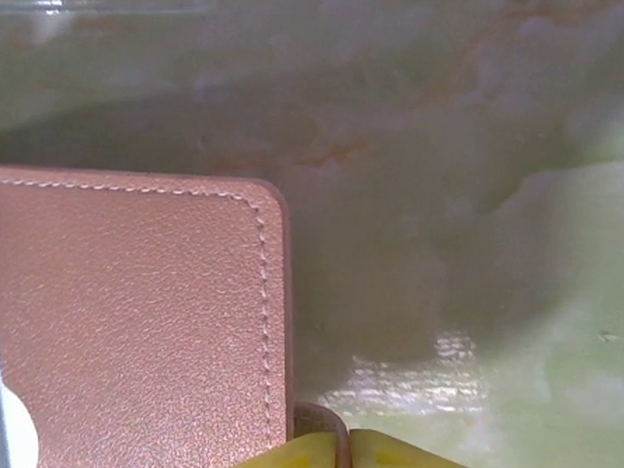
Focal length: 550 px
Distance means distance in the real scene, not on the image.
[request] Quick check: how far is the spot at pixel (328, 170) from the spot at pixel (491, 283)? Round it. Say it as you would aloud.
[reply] four centimetres
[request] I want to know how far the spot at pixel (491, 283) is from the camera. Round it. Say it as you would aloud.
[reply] eleven centimetres
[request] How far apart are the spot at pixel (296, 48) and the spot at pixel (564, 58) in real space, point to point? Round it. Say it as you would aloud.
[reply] five centimetres
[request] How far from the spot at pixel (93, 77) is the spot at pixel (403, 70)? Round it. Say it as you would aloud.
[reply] six centimetres
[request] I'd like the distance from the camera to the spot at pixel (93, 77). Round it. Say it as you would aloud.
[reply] eleven centimetres
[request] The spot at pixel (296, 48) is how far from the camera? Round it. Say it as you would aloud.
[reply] ten centimetres
